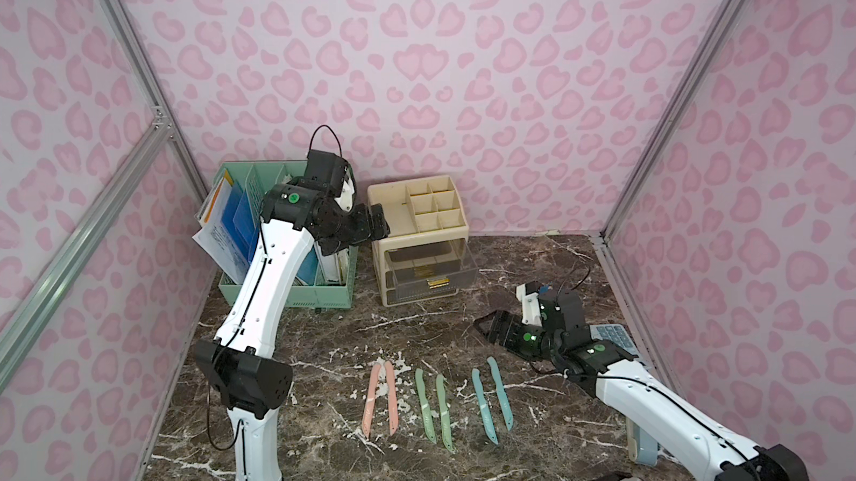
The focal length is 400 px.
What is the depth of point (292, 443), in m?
0.850
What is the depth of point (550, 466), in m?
0.818
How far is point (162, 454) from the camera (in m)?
0.838
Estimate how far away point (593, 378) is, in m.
0.581
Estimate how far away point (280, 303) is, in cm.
54.0
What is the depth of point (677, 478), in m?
0.802
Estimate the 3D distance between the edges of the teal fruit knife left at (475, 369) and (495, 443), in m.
0.163
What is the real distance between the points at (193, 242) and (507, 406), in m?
0.788
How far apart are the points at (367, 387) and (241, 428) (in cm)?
38.5
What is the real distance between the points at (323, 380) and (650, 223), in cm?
95.2
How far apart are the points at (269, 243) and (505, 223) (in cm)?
88.8
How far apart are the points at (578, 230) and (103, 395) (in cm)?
129.5
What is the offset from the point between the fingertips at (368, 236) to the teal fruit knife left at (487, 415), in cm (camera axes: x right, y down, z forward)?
25.6, 38.6, 6.1
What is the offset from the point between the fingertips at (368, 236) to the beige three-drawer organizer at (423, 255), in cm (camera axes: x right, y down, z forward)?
12.3, 3.2, 15.3
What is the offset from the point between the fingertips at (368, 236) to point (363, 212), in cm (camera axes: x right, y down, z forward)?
-0.2, -3.5, -10.3
